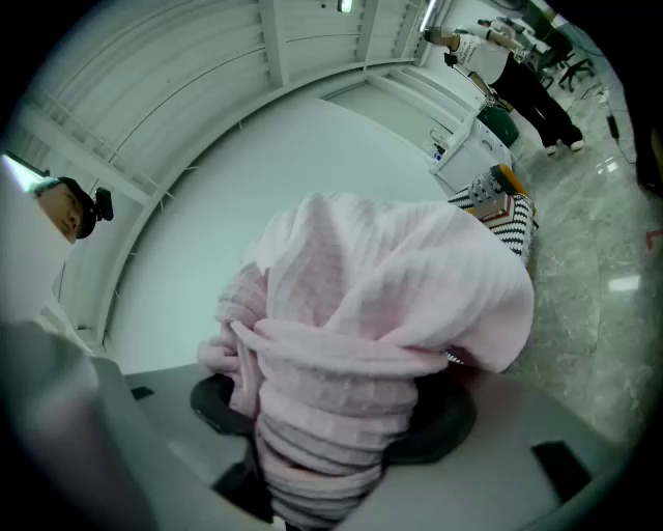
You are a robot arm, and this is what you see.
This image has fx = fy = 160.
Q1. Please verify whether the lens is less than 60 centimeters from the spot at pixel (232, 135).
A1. No

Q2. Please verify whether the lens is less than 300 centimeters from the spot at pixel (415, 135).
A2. Yes

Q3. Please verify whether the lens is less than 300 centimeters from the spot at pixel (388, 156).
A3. Yes

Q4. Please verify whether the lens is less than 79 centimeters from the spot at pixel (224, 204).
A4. No

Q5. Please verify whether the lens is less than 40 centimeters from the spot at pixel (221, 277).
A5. No

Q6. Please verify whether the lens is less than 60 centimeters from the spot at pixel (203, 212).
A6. No

